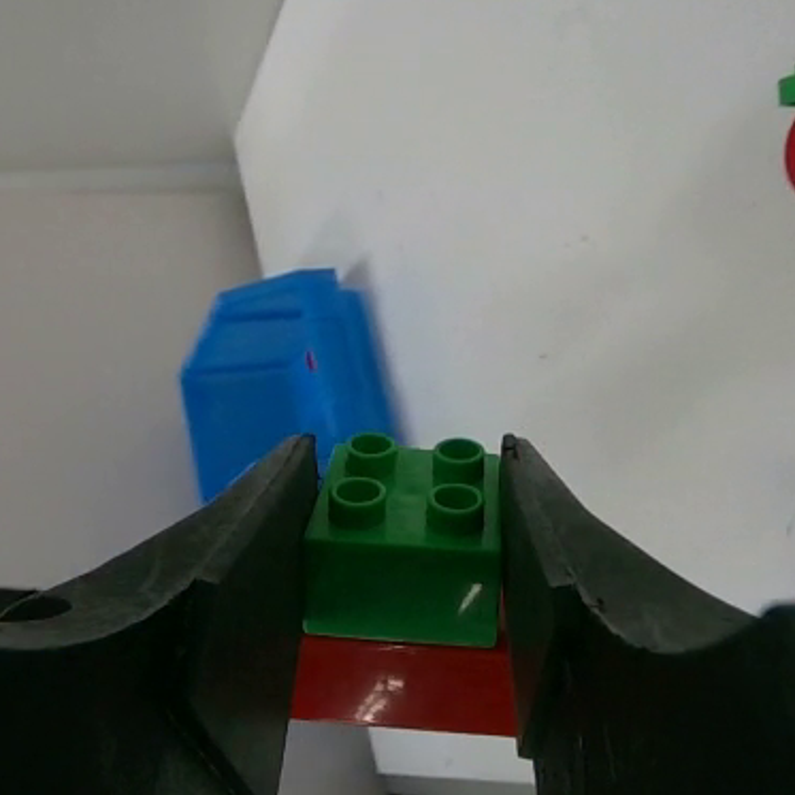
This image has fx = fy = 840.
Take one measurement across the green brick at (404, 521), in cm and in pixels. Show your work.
Physical size ≈ 3.5 cm
Edges: (397, 639), (410, 448)
Size in pixels = √((410 - 397)² + (639 - 448)²) = 191 px
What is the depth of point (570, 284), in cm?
45.7
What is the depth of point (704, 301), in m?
0.374
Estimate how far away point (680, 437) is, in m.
0.395
